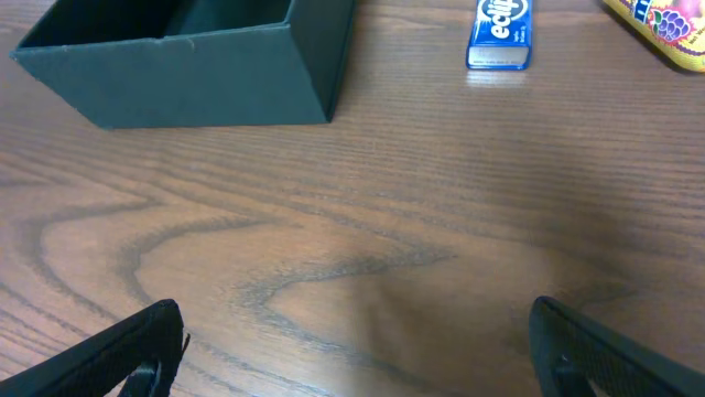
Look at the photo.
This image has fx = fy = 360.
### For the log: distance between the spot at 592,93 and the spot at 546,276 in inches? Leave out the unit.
4.8

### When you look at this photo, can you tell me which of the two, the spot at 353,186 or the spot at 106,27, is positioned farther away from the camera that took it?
spot at 106,27

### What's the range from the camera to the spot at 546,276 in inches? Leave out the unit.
6.7

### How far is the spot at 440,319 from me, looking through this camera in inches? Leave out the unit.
6.8

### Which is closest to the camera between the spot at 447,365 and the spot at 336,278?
spot at 447,365

